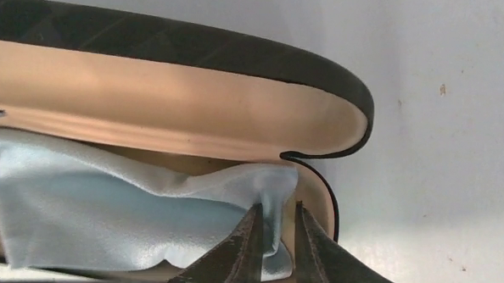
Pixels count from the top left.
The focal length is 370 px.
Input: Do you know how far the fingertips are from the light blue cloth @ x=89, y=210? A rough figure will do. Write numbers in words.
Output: eight centimetres
